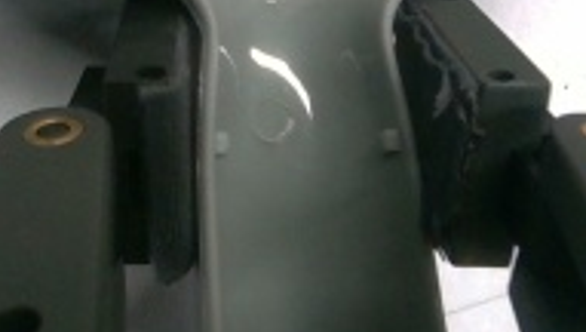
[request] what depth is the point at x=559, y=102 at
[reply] 5.8 inches
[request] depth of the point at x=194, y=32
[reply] 3.5 inches
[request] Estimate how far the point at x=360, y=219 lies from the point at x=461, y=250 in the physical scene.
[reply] 0.5 inches
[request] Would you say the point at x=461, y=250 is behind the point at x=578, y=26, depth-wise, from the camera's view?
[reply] no
